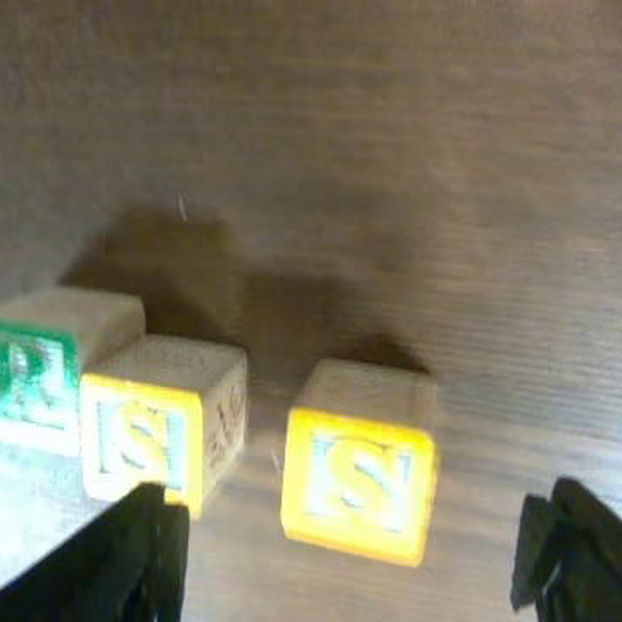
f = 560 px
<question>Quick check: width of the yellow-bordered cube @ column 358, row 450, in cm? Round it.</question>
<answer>about 3 centimeters</answer>
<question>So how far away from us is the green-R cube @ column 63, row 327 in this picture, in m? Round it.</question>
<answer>about 0.13 meters</answer>
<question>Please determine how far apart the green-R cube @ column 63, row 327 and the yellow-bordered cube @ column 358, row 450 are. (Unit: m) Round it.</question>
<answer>about 0.07 meters</answer>
